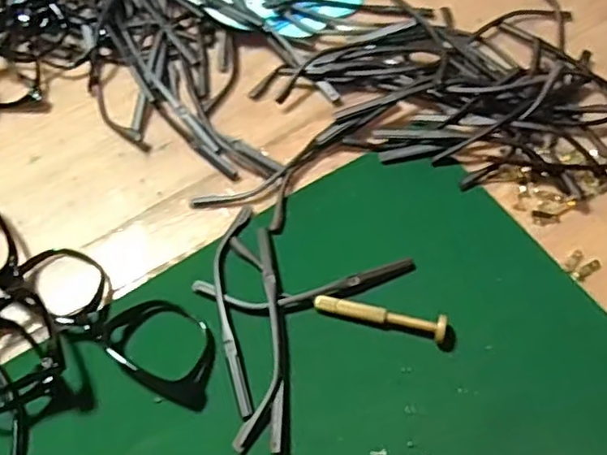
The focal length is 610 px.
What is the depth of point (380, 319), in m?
0.34
